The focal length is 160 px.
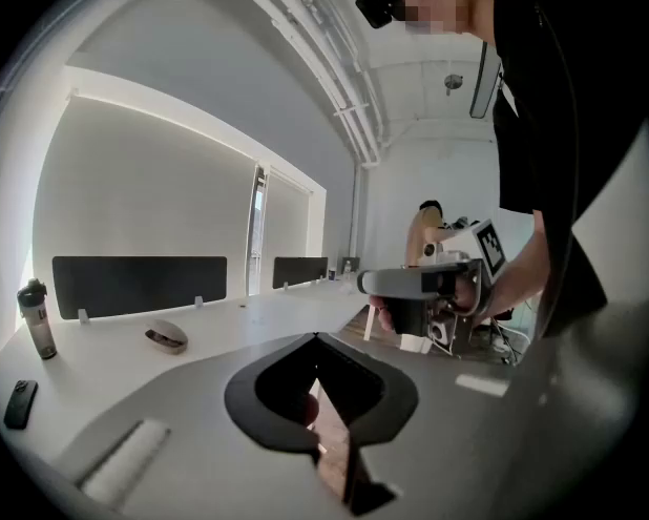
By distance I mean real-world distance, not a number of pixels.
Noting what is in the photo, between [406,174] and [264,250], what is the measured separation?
2.97 meters

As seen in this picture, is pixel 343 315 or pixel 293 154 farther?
pixel 293 154

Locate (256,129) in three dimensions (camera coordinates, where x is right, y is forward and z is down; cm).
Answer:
(-46.6, 86.5, -91.2)

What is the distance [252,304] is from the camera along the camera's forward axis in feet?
2.67

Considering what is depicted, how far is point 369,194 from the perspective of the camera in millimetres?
2895

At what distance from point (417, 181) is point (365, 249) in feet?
5.47

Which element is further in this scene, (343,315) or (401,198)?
(401,198)

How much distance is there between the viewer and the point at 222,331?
19.58 inches

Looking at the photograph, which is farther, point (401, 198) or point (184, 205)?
point (401, 198)

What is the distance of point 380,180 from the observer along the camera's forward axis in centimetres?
282.4

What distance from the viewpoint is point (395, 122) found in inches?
101.01

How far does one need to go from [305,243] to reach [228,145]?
119.7cm

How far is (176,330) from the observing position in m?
0.39

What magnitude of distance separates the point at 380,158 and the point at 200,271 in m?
3.33

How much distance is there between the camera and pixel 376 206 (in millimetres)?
2852

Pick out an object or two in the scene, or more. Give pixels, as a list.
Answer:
- glasses case (165, 335)

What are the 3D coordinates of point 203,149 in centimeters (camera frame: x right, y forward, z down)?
(-72.2, 68.8, -66.5)

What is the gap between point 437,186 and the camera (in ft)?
8.13
